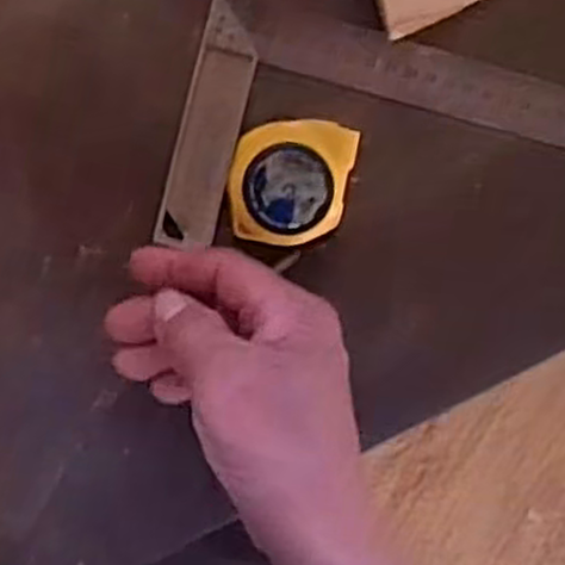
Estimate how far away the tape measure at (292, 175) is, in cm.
43.4
